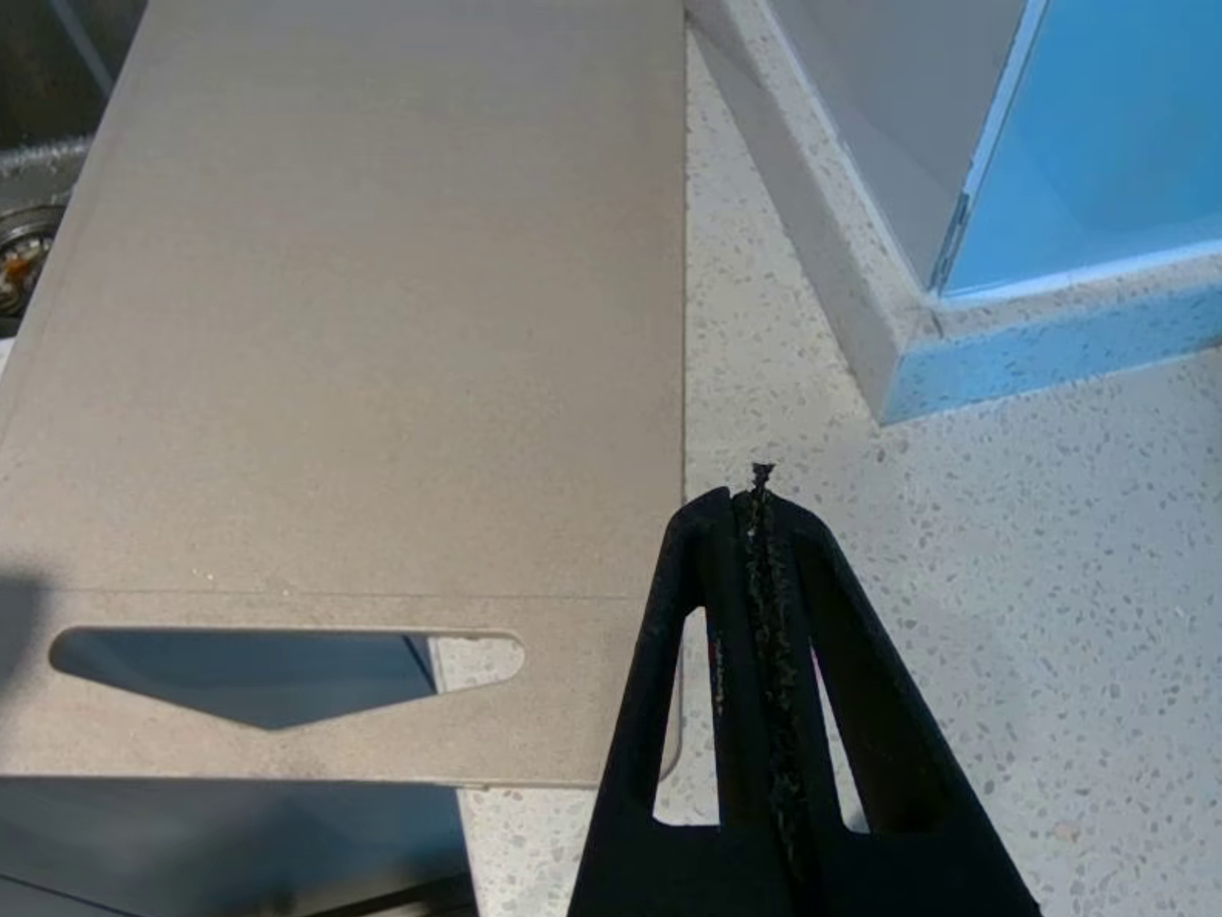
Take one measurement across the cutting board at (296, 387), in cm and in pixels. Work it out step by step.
True size ≈ 25.2 cm
Opposite edges: (2, 382), (680, 394)
Size in the image = sqrt((680 - 2)^2 + (394 - 382)^2) = 678 px
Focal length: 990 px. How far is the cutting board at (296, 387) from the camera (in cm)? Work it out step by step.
Distance = focal length * true size / size in the image = 990 * 25.2 / 678 = 36.8 cm
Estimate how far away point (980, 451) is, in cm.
34.8
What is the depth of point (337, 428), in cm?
35.2
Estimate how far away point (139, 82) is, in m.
0.432
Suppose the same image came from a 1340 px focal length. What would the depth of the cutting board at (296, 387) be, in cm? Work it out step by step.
Distance = focal length * true size / size in the image = 1340 * 25.2 / 678 = 49.8 cm
